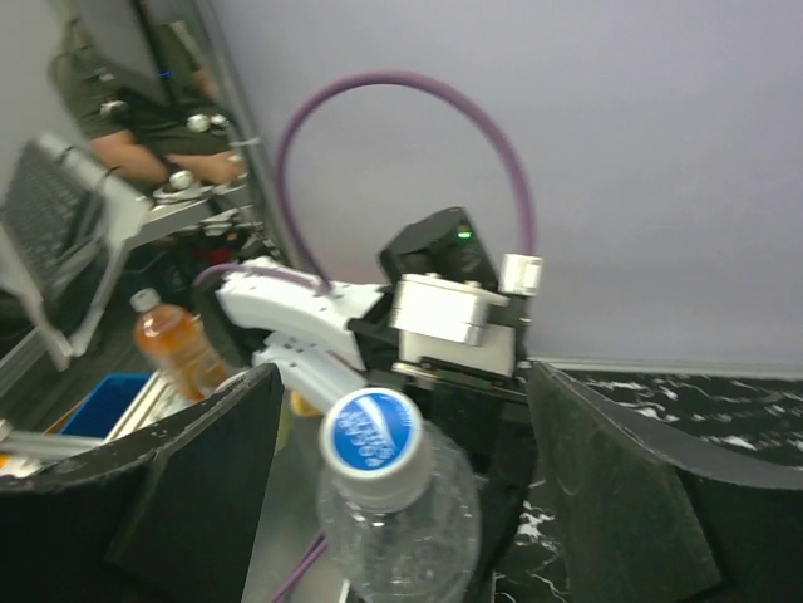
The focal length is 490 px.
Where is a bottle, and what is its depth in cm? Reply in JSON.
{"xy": [397, 493], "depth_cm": 14.0}
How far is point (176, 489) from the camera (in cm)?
8.1
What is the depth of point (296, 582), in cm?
58.2
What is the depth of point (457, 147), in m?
0.635
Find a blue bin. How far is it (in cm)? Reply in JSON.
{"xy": [116, 392], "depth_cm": 139.8}
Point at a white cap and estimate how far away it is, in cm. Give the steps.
Position in the image: (374, 440)
Opposite edges: (354, 392), (400, 508)
Apparent size = sqrt((400 - 354)**2 + (508 - 392)**2) = 125 px
Actual size ~ 3.7 cm
Distance = focal length * actual size / apparent size = 490 * 3.7 / 125 = 14.5 cm
